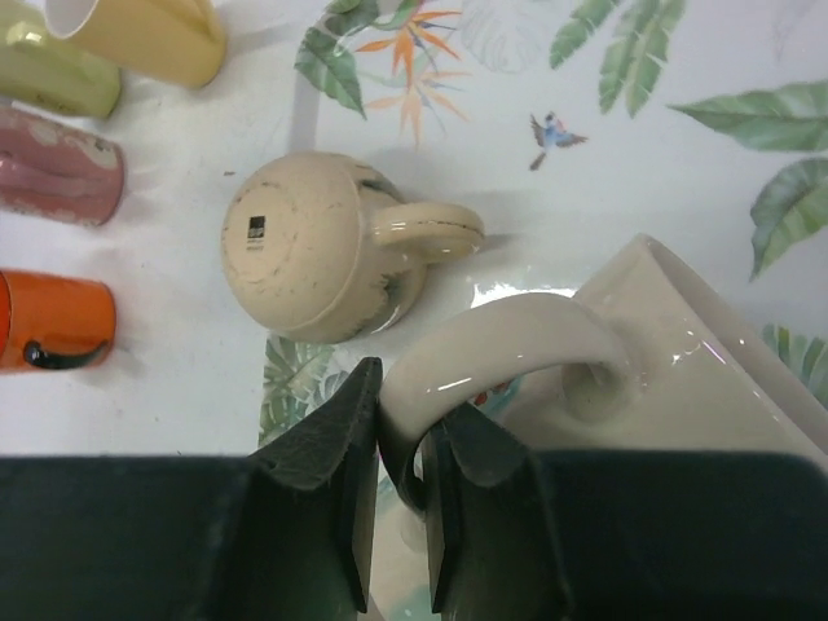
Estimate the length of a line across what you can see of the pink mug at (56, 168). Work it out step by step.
Real size: about 7.9 cm
Opposite edges: (46, 218), (66, 127)
Apparent size = sqrt((66 - 46)^2 + (218 - 127)^2) = 93 px
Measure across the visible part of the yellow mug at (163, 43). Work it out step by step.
Real size: about 10.4 cm
Opposite edges: (74, 43), (225, 43)
Apparent size = 225 - 74 = 151 px
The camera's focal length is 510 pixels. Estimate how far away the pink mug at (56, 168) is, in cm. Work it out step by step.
Distance from the camera = focal length * real size / apparent size = 510 * 7.9 / 93 = 43.3 cm
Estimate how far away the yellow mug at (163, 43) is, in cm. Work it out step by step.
Distance from the camera = focal length * real size / apparent size = 510 * 10.4 / 151 = 35.1 cm
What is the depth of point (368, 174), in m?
0.25
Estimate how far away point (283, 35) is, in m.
0.38
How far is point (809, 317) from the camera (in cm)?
20.6
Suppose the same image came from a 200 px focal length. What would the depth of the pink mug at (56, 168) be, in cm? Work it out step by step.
Distance from the camera = focal length * real size / apparent size = 200 * 7.9 / 93 = 17.0 cm
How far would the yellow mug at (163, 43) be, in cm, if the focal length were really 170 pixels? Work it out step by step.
Distance from the camera = focal length * real size / apparent size = 170 * 10.4 / 151 = 11.7 cm
